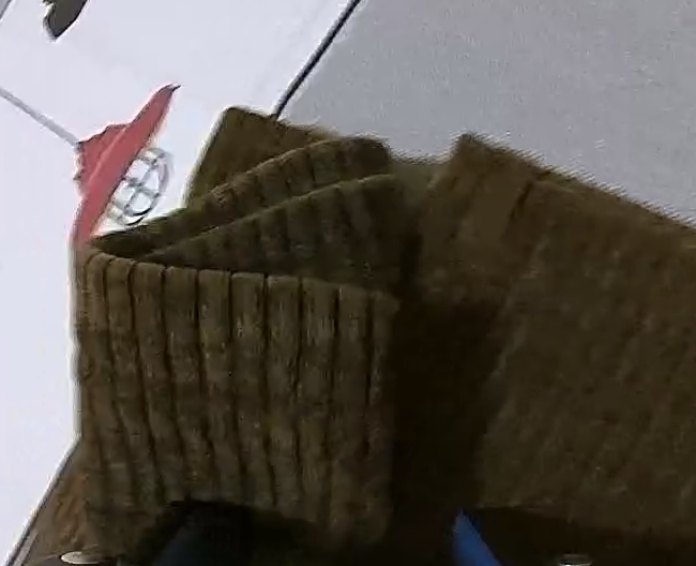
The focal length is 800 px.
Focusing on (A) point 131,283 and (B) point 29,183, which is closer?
(A) point 131,283

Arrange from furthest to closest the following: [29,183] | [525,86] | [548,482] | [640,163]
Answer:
[29,183] → [525,86] → [640,163] → [548,482]

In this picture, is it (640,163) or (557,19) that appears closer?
(640,163)

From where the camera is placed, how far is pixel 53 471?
26.7 centimetres

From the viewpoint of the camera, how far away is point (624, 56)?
0.194 metres

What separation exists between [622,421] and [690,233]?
0.044m

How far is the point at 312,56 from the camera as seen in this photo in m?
0.266

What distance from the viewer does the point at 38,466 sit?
273 mm

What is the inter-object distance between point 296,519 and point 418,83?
14.2 centimetres

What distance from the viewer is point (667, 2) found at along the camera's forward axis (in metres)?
0.192

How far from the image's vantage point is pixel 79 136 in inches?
13.42

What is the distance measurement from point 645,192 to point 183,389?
4.48 inches

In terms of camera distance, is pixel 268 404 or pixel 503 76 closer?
pixel 268 404

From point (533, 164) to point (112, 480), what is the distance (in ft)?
0.385

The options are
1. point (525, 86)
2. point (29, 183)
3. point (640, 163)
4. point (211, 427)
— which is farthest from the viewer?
point (29, 183)

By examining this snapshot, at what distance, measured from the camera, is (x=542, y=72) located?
0.207 metres

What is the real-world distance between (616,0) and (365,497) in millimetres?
150

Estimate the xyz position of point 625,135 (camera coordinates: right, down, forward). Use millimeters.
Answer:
(68, -37, 186)

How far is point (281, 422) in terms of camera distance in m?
0.135

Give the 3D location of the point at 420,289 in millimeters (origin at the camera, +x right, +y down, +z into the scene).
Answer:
(16, 1, 178)

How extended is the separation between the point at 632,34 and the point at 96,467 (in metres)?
0.166

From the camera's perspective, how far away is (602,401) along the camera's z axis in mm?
157

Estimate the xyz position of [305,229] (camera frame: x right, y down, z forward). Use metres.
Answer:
(-0.008, -0.010, 0.152)
